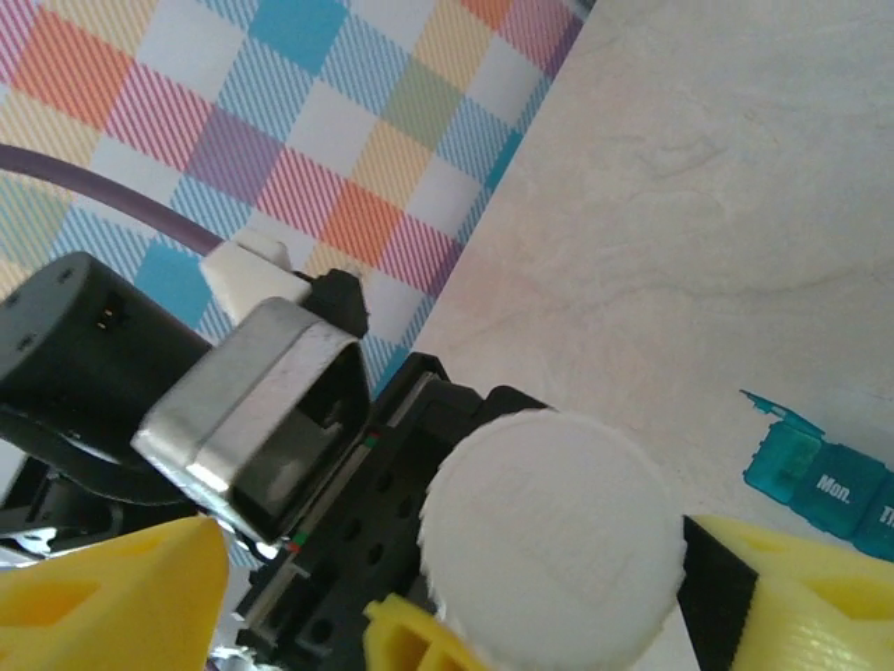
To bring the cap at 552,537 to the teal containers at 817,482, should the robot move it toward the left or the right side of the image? right
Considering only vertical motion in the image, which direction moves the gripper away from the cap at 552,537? down
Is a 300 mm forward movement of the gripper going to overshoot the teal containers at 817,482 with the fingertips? yep
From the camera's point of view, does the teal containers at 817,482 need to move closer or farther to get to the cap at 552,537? closer
